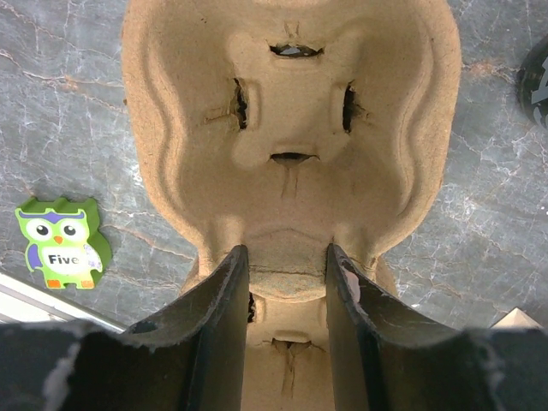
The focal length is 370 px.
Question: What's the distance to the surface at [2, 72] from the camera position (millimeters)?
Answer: About 241mm.

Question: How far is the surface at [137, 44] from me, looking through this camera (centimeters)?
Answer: About 11.3cm.

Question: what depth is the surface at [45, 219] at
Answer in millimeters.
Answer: About 265mm.

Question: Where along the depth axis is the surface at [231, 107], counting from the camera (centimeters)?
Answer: About 15.4cm.

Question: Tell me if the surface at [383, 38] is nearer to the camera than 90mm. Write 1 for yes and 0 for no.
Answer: 0

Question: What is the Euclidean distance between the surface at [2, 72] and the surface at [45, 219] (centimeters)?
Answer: About 9.8cm.

